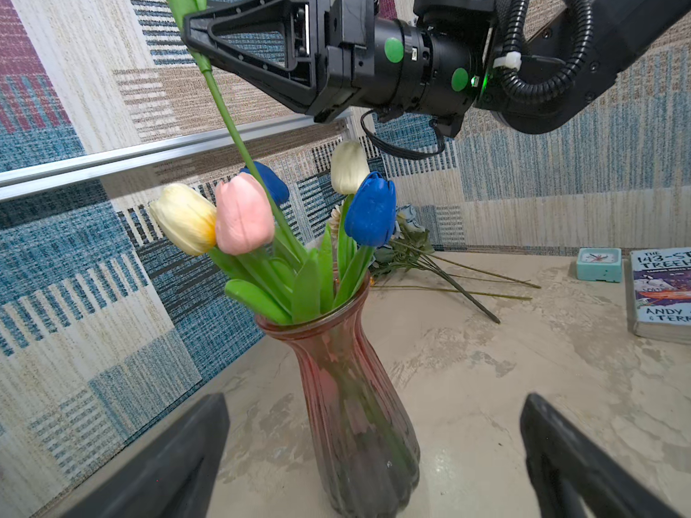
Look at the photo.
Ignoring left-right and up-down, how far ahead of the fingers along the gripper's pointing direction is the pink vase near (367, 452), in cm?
Roughly 9.6 cm.

